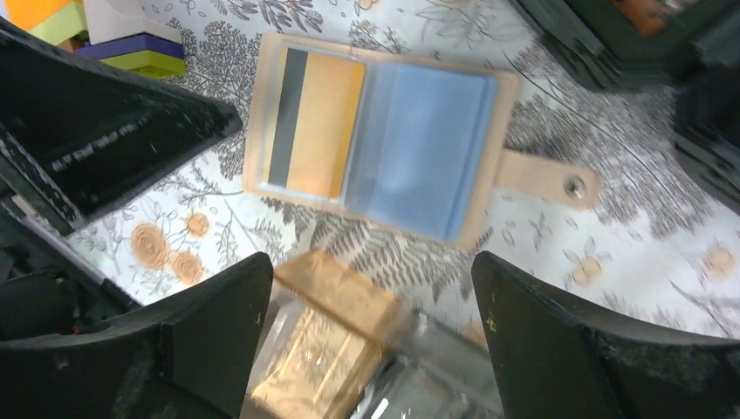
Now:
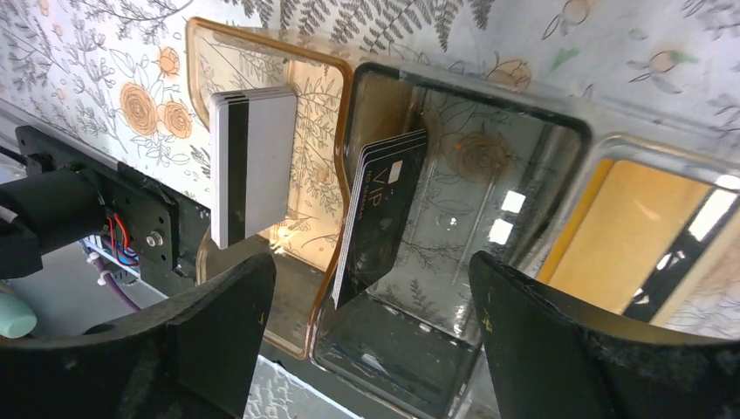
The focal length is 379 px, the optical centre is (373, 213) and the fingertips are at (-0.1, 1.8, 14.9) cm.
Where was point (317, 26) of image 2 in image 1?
[341, 252]
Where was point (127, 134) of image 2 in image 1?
[127, 260]
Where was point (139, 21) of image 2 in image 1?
[180, 186]
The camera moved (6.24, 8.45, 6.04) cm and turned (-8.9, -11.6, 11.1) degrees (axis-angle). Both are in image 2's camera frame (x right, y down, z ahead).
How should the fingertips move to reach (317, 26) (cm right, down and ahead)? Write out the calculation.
Same point in image 1: (341, 252)
Lens distortion: small
Without the rotation = (341, 252) rotated by (8.9, 11.6, -11.1) degrees = (420, 191)
Shift in y = 191 - 26 = 165 px
Pixels from centre = 191 - 213 = -22 px
Depth = (focal length * move down - pixels from centre * move ahead) / shift = (379 * 8.45 - (-22) * 6.04) / 165 = (3202.55 - (-132.88)) / 165 = 3335.43 / 165 = 20.2 cm
Right of the camera = (x - centre x) * depth / focal length = (317 - 373) * 20.2 / 379 = -3.0 cm
Down from the camera = (y - centre y) * depth / focal length = (26 - 213) * 20.2 / 379 = -10.0 cm
Offset = (right, down, depth) - fingertips = (-3.0, -10.0, 20.2) - (-0.1, 1.8, 14.9) = (-2.9, -11.8, 5.3) cm
Is that point where the fingertips would close? no
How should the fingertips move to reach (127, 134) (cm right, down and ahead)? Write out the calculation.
Same point in image 1: (127, 260)
Lens distortion: small
Without the rotation = (127, 260) rotated by (8.9, 11.6, -11.1) degrees = (233, 234)
Shift in x = 233 - 127 = 106 px
Pixels from centre = 233 - 373 = -140 px
Depth = (focal length * move right - pixels from centre * move ahead) / shift = (379 * 6.24 - (-140) * 6.04) / 106 = (2364.96 - (-845.6)) / 106 = 3210.56 / 106 = 30.3 cm
Right of the camera ~ -19.9 cm
Down from the camera ~ -6.4 cm
Offset = (right, down, depth) - fingertips = (-19.9, -6.4, 30.3) - (-0.1, 1.8, 14.9) = (-19.8, -8.2, 15.4) cm
Is that point where the fingertips would close? no
